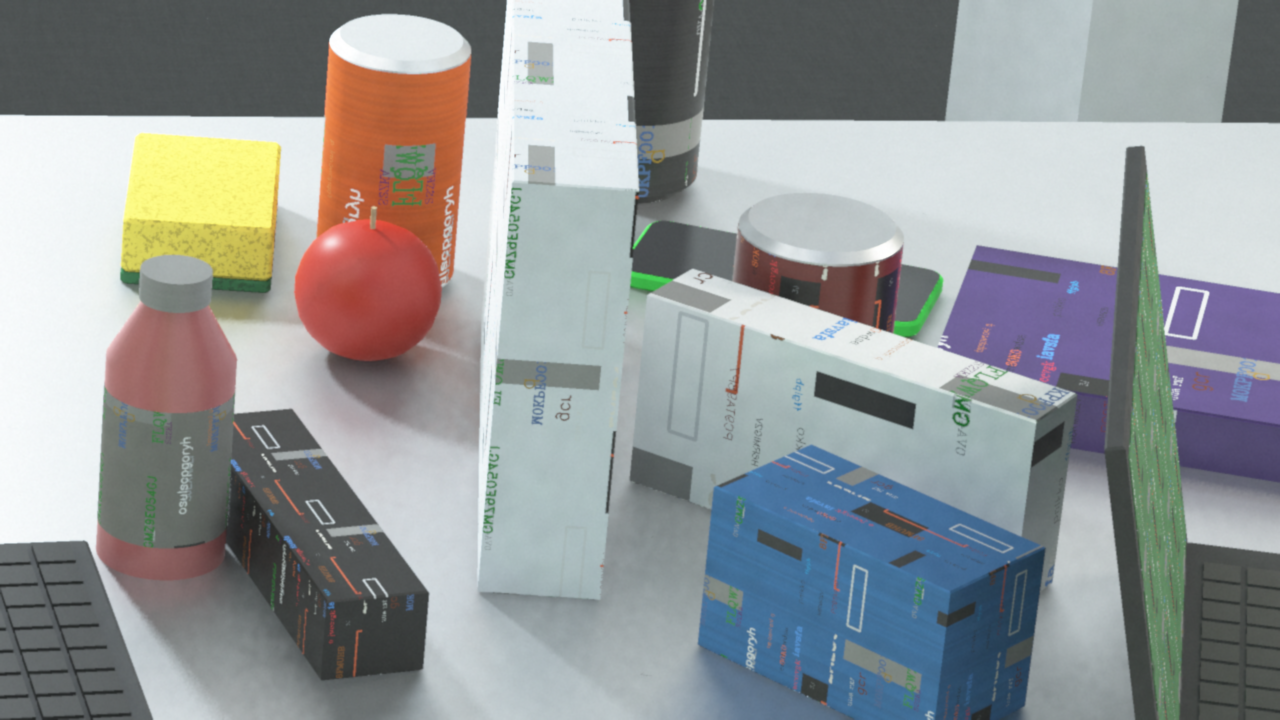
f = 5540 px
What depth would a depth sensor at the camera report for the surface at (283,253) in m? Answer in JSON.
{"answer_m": 2.65}

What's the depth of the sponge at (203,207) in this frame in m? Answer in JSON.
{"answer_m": 2.61}

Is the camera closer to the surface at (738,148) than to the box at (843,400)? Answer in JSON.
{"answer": false}

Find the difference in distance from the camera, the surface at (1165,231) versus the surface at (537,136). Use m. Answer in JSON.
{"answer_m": 0.46}

